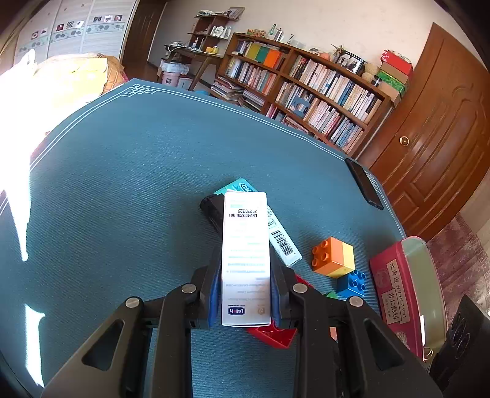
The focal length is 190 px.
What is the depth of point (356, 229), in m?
0.27
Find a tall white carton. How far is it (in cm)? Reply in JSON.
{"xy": [245, 245], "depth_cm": 9.5}
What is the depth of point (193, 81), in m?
1.61
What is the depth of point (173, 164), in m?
0.21
